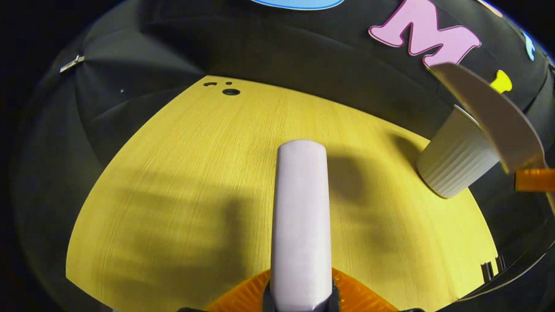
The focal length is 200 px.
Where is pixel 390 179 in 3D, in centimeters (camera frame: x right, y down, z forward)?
(24.4, 5.0, 36.8)

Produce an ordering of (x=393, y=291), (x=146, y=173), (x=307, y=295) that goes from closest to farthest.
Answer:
(x=307, y=295)
(x=393, y=291)
(x=146, y=173)

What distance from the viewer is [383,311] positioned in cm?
5.6

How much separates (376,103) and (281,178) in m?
0.579

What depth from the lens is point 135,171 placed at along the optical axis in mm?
254

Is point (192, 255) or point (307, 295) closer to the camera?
point (307, 295)

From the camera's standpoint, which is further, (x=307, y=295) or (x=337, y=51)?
(x=337, y=51)

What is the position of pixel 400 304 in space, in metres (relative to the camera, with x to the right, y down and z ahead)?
(0.171, 0.233, 0.154)

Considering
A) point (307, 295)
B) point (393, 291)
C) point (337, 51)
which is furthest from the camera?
point (337, 51)

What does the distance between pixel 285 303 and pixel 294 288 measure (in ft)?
0.041

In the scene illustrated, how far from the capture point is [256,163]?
1.053ft

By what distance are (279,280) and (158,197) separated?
0.730 feet

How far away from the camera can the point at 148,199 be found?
0.226 meters

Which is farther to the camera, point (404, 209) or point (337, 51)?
point (337, 51)

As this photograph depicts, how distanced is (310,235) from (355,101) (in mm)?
591

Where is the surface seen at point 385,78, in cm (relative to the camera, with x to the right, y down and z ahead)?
(31.0, -27.9, 47.9)

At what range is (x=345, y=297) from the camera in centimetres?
7.8

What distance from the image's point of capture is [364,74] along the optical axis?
490 millimetres

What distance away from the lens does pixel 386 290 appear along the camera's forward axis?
0.175 meters

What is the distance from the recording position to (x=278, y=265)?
9.5 cm

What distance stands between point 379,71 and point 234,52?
0.422 meters

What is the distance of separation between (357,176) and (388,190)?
0.077 metres

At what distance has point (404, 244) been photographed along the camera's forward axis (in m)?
0.241
